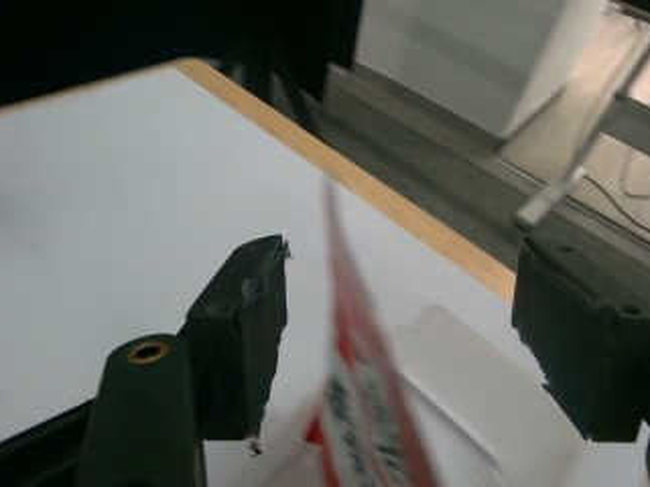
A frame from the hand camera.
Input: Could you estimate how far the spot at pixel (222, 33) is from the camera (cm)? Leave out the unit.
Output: 119.0
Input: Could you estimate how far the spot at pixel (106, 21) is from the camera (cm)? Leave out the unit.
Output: 95.6
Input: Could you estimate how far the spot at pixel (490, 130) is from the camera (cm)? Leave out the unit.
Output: 172.1
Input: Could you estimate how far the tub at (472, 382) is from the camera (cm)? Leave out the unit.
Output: 36.8
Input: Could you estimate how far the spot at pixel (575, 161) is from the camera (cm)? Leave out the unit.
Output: 154.2
